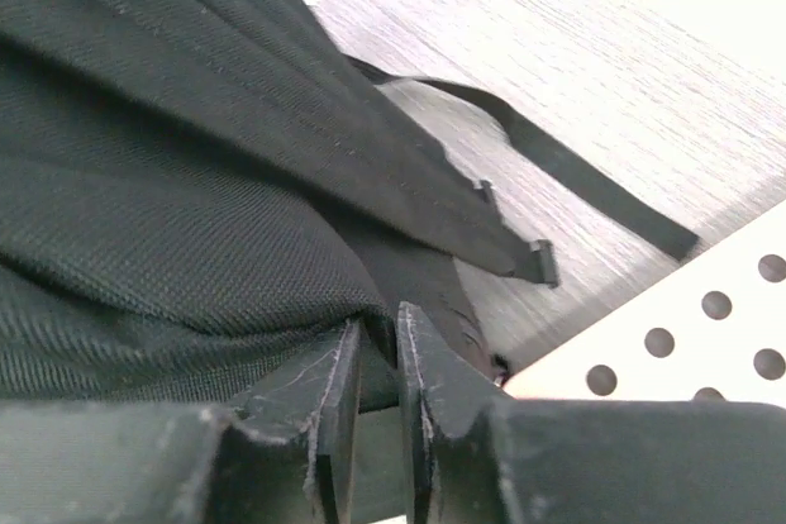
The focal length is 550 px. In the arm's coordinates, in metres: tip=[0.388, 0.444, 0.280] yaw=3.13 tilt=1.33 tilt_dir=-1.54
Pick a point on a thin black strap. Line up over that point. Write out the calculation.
Thin black strap: pixel (558, 166)
Spot straight below the gripper: (377, 311)
Error right in the image ~ 0.099 m
Error up in the image ~ 0.198 m
Image right, in the arm's axes = (cos(yaw), sin(yaw)) = (cos(3.13), sin(3.13)) = (-1.000, 0.012)
Image up, in the arm's axes = (-sin(yaw), cos(yaw)) = (-0.012, -1.000)
Move = error right * image right + error up * image up = 0.099 * (-1.000, 0.012) + 0.198 * (-0.012, -1.000) = (-0.101, -0.197) m
New position = tip + move = (0.388, 0.444) + (-0.101, -0.197) = (0.287, 0.247) m
Distance to move = sqrt((-0.101)**2 + (-0.197)**2) = 0.221 m
Already lined up (within 0.02 m)? 0.221 >= 0.02, so no
